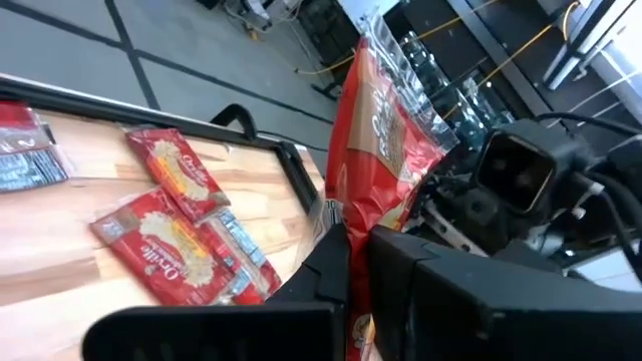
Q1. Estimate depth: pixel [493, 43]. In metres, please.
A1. 4.412 metres.

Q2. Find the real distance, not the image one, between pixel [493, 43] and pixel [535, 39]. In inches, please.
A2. 19.7 inches.

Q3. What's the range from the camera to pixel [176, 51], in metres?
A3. 2.552 metres.

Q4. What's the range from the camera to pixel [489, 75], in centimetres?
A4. 445.2 centimetres.

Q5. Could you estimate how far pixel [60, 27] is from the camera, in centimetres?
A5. 173.1 centimetres.

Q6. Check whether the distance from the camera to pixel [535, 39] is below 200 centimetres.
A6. No.

